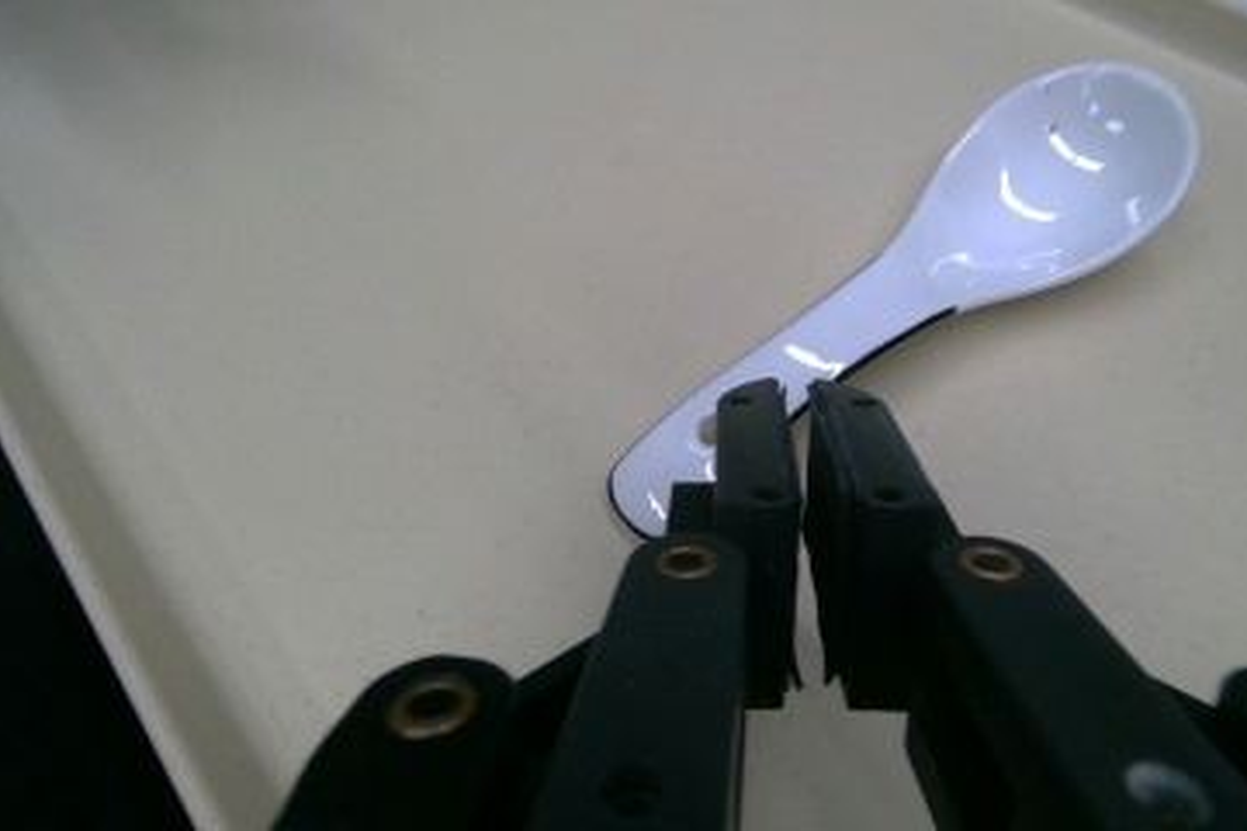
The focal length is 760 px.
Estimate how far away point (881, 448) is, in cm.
8.9
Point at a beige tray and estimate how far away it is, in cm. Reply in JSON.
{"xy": [403, 233], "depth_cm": 16.8}
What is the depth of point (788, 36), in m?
0.204
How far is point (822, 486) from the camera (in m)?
0.090
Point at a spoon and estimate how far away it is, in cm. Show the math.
Location: (1058, 181)
Opposite edges: (674, 409), (1184, 101)
Span in the image = sqrt((1184 - 674)^2 + (409 - 101)^2) = 596 px
Real span: about 11.8 cm
Depth = focal length * real span / span in the image = 760 * 11.8 / 596 = 15.0 cm
